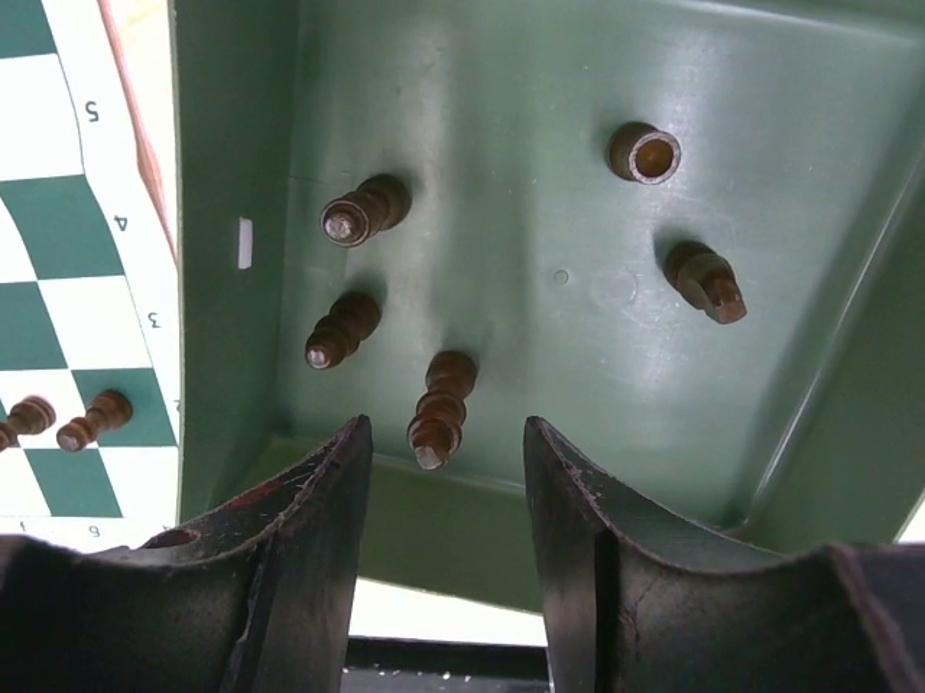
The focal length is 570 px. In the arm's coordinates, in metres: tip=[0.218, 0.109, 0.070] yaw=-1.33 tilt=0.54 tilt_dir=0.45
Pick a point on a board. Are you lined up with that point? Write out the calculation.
Board: pixel (88, 267)
Where the gripper would land: (470, 352)
Error right in the picture ~ -0.143 m
Error up in the picture ~ 0.027 m
Picture right, in the arm's axes = (cos(yaw), sin(yaw)) = (cos(-1.33), sin(-1.33)) = (0.238, -0.971)
Picture up, in the arm's axes = (-sin(yaw), cos(yaw)) = (0.971, 0.238)
Move = error right * picture right + error up * picture up = -0.143 * (0.238, -0.971) + 0.027 * (0.971, 0.238) = (-0.008, 0.145) m
Goal = tip + move = (0.218, 0.109) + (-0.008, 0.145) = (0.210, 0.254) m
Length of the move = sqrt((-0.008)**2 + 0.145**2) = 0.145 m
Lined up (within 0.02 m)? 0.145 >= 0.02, so no
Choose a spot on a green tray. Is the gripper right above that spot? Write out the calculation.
Green tray: pixel (772, 426)
Where the gripper would land: (470, 352)
Error right in the picture ~ 0.109 m
Error up in the picture ~ -0.024 m
Picture right, in the arm's axes = (cos(yaw), sin(yaw)) = (cos(-1.33), sin(-1.33)) = (0.238, -0.971)
Picture up, in the arm's axes = (-sin(yaw), cos(yaw)) = (0.971, 0.238)
Move = error right * picture right + error up * picture up = 0.109 * (0.238, -0.971) + (-0.024) * (0.971, 0.238) = (0.003, -0.112) m
Goal = tip + move = (0.218, 0.109) + (0.003, -0.112) = (0.221, -0.003) m
Length of the move = sqrt(0.003**2 + (-0.112)**2) = 0.112 m
Lined up (within 0.02 m)? 0.112 >= 0.02, so no
